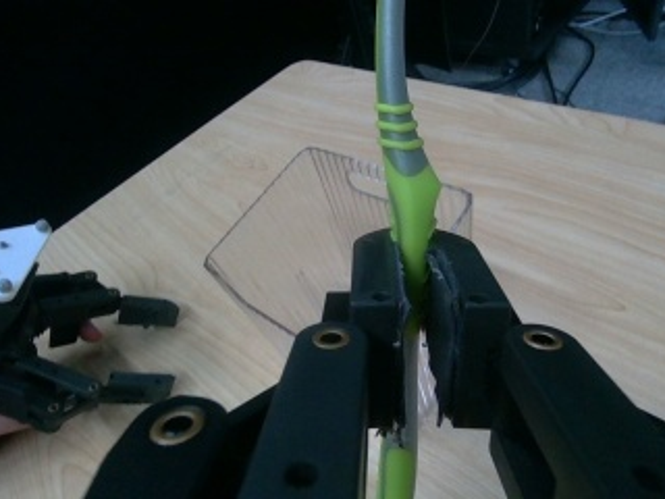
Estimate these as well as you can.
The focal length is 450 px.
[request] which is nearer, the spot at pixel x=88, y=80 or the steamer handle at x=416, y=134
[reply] No steamer handle in view, so I can't say.
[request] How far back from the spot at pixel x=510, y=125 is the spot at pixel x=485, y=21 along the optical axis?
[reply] about 101.6 cm
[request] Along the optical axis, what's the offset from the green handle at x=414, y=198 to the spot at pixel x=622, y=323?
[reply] about 16.0 cm
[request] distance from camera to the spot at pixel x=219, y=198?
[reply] about 46.3 cm
